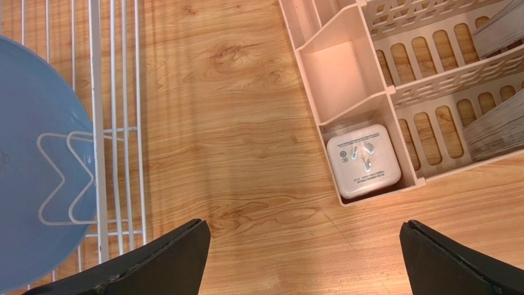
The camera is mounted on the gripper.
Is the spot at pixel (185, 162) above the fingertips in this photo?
yes
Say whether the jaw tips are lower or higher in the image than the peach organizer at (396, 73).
lower
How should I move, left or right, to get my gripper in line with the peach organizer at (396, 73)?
right
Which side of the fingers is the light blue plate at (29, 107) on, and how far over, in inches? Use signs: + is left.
9.4
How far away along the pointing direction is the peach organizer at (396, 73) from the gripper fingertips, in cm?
24.2
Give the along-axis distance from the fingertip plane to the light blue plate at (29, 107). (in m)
0.154
